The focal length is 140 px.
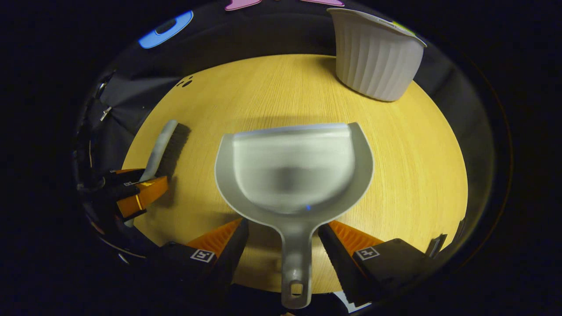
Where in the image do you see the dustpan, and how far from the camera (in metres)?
[294,169], 0.180 metres

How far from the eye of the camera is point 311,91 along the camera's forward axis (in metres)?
0.256

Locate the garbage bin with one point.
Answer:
(373, 57)

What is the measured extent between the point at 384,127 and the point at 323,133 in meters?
0.135

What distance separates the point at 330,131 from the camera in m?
0.180

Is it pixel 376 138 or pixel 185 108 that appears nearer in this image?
pixel 376 138

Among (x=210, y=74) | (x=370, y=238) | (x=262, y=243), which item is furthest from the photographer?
(x=210, y=74)

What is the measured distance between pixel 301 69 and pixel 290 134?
0.272 m

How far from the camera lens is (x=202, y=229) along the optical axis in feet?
0.552

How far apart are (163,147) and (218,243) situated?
212mm

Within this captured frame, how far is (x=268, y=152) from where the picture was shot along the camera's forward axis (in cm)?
19.0

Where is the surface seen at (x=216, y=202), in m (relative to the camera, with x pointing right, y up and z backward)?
(-0.098, -0.069, -0.185)

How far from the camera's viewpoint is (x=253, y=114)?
24.4cm

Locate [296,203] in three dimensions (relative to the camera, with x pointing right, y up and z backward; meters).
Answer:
(0.018, -0.058, -0.163)

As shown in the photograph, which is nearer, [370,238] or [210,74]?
[370,238]

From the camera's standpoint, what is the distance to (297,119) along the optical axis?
0.742 ft

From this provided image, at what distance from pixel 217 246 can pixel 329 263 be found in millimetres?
143

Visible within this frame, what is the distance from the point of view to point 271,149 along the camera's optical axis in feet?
0.626

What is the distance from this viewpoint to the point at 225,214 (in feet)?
0.578
